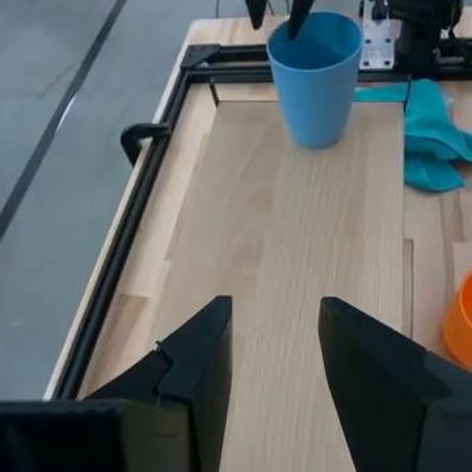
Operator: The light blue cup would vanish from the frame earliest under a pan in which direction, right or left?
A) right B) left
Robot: B
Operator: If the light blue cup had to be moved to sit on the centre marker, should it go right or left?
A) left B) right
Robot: A
